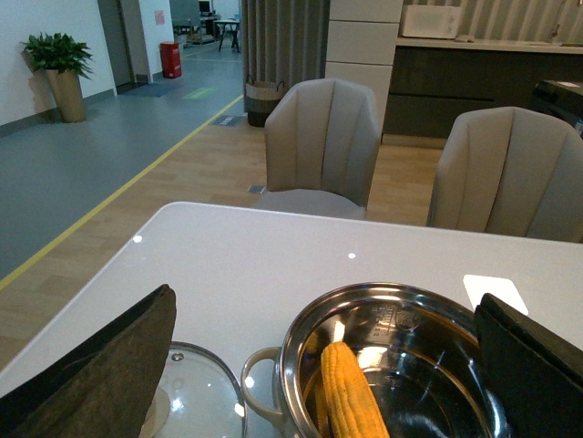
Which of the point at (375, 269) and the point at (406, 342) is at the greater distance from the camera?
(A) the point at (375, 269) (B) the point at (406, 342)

A

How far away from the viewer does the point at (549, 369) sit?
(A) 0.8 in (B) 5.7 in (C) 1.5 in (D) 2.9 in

D

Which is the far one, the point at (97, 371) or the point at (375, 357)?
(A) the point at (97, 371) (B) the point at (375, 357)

B

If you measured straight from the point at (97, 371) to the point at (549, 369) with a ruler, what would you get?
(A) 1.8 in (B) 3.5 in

B

